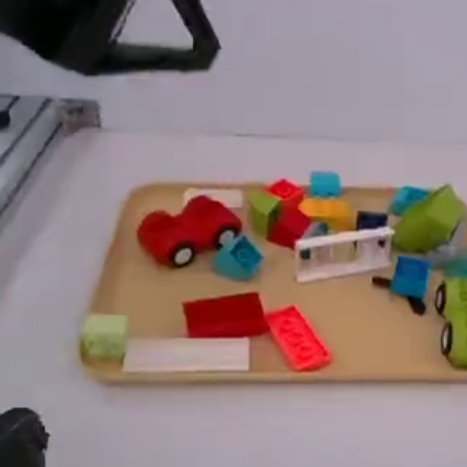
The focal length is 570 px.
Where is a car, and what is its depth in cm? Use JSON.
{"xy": [206, 225], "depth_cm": 55.6}
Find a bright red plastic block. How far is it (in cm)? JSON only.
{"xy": [306, 353], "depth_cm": 46.4}
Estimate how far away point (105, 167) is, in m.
0.679
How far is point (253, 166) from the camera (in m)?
0.708
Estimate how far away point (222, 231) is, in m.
0.558
